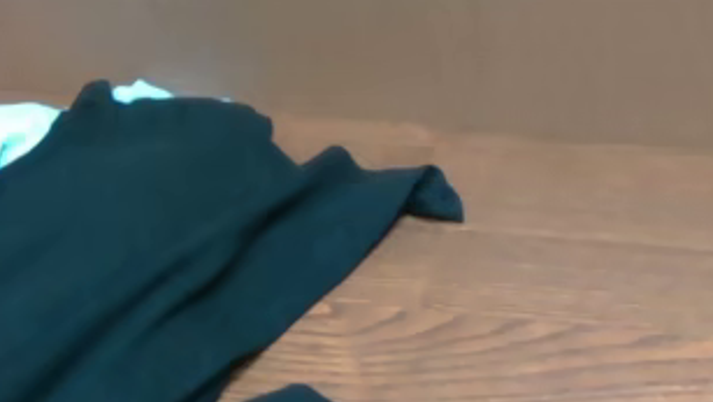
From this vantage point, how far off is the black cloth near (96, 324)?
About 34.8 centimetres
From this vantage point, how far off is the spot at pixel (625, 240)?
About 46.3 centimetres
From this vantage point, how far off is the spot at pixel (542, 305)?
About 40.5 centimetres
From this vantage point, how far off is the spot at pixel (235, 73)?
About 63.1 centimetres
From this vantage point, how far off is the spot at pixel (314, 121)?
About 62.6 centimetres
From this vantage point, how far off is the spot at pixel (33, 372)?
About 32.2 centimetres
